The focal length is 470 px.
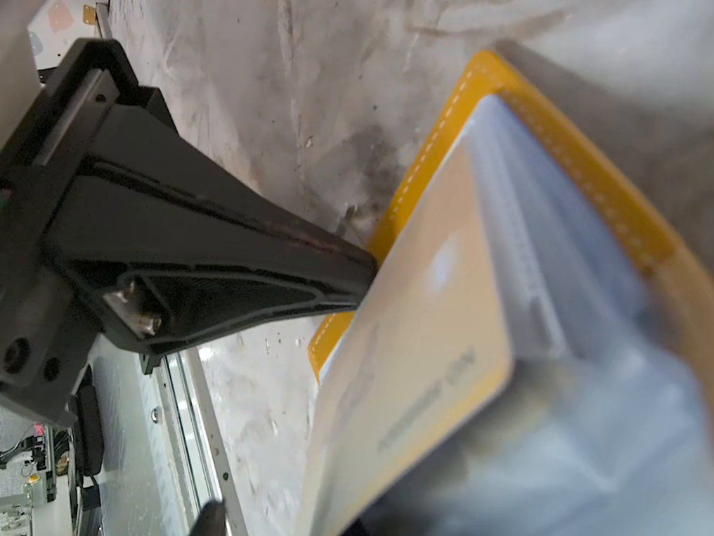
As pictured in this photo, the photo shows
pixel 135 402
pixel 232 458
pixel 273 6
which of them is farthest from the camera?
pixel 135 402

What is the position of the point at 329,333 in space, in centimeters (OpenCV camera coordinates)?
(-1.0, 2.0, 15.2)

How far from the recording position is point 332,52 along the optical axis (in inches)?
5.83

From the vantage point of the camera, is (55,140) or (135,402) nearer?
(55,140)

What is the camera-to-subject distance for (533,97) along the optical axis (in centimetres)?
9.4

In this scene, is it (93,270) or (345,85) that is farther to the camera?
(345,85)

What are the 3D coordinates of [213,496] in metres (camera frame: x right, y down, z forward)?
(-0.079, 0.117, 0.251)

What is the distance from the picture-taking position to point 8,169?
0.107m

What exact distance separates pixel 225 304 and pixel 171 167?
43 millimetres

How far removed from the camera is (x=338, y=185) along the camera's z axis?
149 mm

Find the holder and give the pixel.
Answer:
(618, 203)

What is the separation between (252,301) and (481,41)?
84 millimetres

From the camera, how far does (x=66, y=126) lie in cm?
12.0

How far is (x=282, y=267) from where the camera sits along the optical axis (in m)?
0.115

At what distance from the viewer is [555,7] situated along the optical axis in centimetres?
9.4

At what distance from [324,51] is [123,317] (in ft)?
0.328

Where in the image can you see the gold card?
(414,349)

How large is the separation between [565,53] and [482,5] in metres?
0.023

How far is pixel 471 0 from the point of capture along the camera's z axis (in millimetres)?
107
